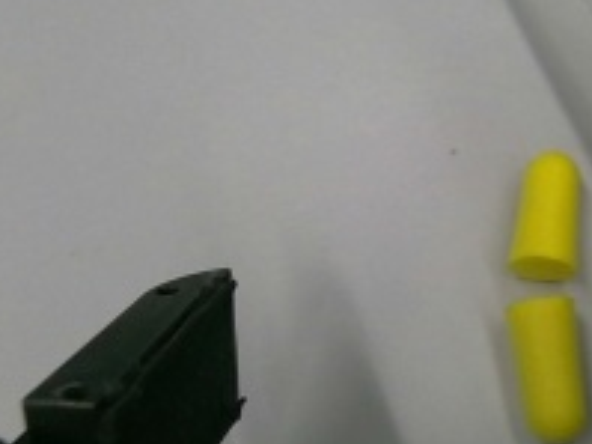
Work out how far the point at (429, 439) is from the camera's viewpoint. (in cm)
11.2 centimeters.
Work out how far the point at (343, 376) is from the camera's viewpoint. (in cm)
12.0 centimeters.
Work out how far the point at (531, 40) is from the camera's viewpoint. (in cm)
13.9 centimeters.
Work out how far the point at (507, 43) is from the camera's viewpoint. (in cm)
14.0 centimeters.
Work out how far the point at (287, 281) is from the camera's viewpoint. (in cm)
13.0 centimeters.
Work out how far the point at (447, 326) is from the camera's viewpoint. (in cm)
11.9 centimeters.
